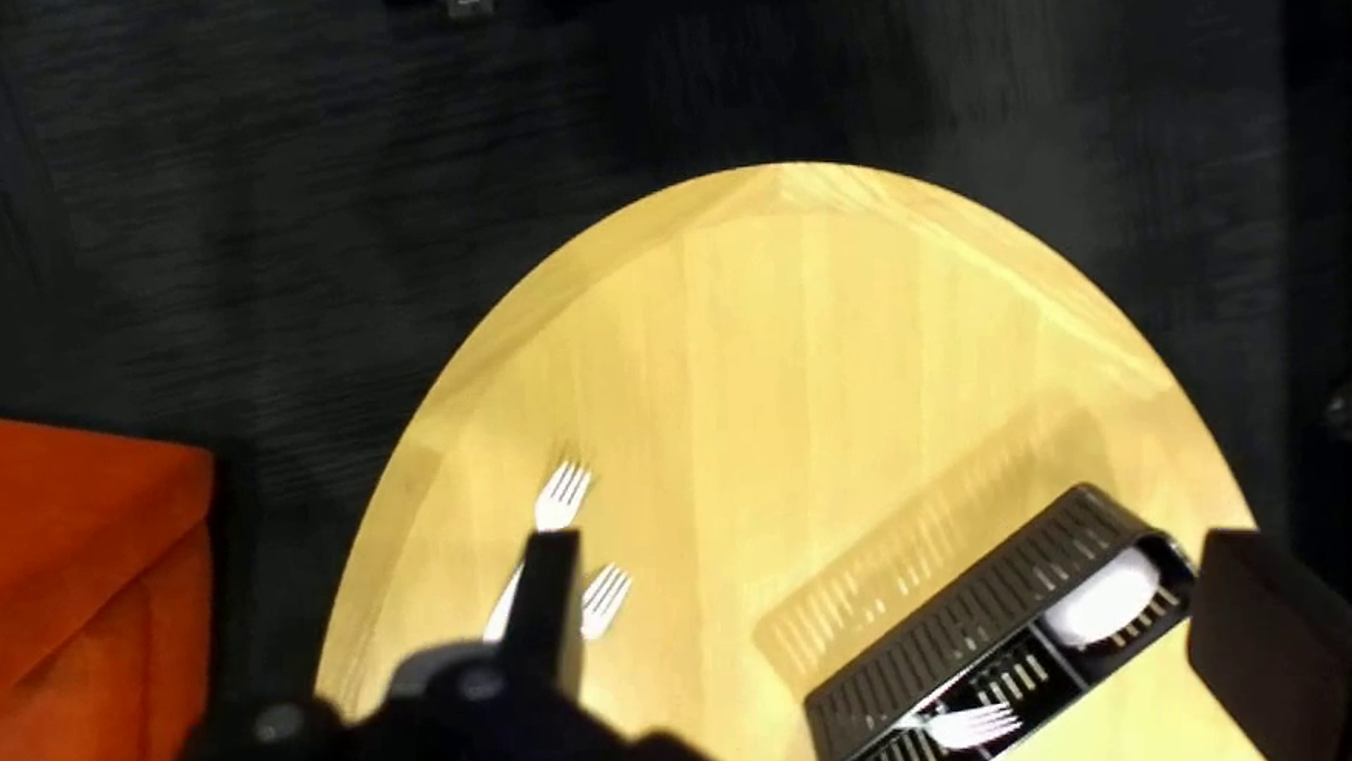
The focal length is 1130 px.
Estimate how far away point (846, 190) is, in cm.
72.1
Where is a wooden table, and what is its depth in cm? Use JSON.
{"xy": [741, 382], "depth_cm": 74.6}
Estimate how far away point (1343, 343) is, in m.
1.36
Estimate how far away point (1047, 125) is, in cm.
129.1
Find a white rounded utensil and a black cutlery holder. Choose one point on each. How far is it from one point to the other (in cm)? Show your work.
White rounded utensil: at (1105, 599), depth ≈ 70.4 cm
Black cutlery holder: at (954, 638), depth ≈ 72.2 cm
Difference across the image ≈ 9.3 cm
Depth difference = 72.2 - 70.4 = 1.8 cm
Distance = √(difference across the image² + depth difference²) = √(9.3² + 1.8²) = 9.5 cm
